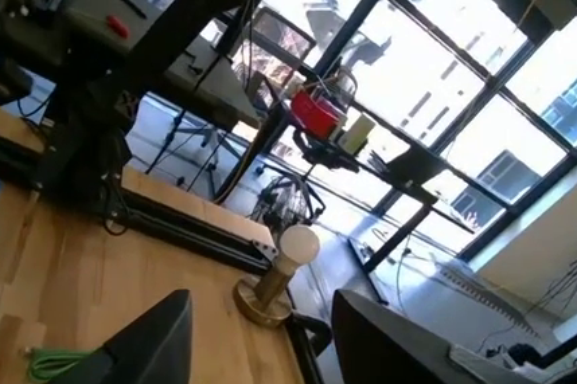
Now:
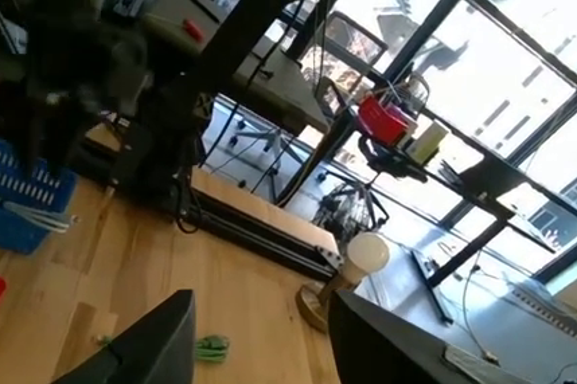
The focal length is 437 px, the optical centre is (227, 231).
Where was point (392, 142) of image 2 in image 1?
[324, 135]
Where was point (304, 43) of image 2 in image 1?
[233, 38]
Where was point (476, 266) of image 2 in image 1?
[407, 249]
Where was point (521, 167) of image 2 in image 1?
[442, 155]
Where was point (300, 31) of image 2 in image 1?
[229, 25]
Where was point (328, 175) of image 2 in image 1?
[266, 168]
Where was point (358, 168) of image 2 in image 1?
[294, 160]
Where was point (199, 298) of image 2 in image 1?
[133, 301]
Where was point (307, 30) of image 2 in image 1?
[236, 24]
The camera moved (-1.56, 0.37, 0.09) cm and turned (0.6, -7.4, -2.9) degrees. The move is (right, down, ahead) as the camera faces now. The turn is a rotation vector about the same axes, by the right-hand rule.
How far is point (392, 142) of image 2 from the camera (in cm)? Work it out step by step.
Match in image 1: (324, 135)
Lens distortion: small
Corrected for the turn = (324, 135) rotated by (-0.6, 7.4, 2.9) degrees = (390, 143)
Shift in x = 390 − 392 = -2 px, too small to triangulate
Depth ≈ 228.3 cm
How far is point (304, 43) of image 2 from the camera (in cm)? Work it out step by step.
Match in image 1: (233, 38)
Lens distortion: small
Corrected for the turn = (233, 38) rotated by (-0.6, 7.4, 2.9) degrees = (299, 43)
Shift in x = 299 − 304 = -5 px, too small to triangulate
Depth ≈ 131.5 cm
